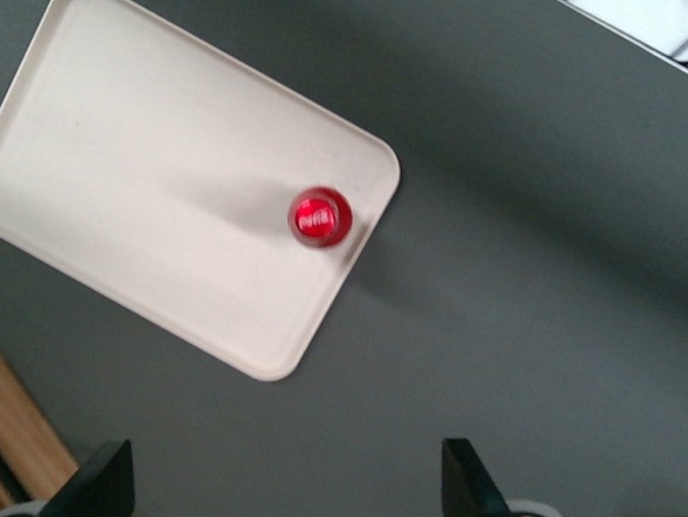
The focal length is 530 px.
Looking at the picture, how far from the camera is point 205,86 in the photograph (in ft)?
1.677

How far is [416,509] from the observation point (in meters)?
0.557

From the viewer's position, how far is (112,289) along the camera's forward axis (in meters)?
0.524

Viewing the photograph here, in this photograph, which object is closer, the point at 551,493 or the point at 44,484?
the point at 44,484

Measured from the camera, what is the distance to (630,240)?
54.1 cm

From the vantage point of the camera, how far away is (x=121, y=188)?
0.516 meters

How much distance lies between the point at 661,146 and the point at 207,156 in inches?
17.66

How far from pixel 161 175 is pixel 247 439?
287 mm

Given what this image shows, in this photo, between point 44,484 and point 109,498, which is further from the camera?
point 44,484

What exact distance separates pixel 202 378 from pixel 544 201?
1.284 ft

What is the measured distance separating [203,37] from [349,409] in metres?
0.402

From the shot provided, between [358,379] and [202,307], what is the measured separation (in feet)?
0.582

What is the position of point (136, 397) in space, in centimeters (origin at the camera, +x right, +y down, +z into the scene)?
(-21.8, 14.6, 53.6)

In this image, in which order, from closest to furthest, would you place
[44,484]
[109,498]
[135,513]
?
[109,498] → [44,484] → [135,513]

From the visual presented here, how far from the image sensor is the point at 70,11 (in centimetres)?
50.1

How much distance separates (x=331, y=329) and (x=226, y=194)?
17.3 centimetres

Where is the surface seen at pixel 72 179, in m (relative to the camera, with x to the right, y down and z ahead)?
(-0.273, -0.080, 0.514)

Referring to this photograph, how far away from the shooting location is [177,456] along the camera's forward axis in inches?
21.39

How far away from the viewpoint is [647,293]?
54.6 cm

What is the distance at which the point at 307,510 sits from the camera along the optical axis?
0.553m

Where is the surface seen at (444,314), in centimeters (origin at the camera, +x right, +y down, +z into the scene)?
(10.2, 5.7, 54.0)

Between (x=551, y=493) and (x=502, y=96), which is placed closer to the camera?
(x=502, y=96)

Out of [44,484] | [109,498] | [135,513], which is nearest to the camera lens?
[109,498]
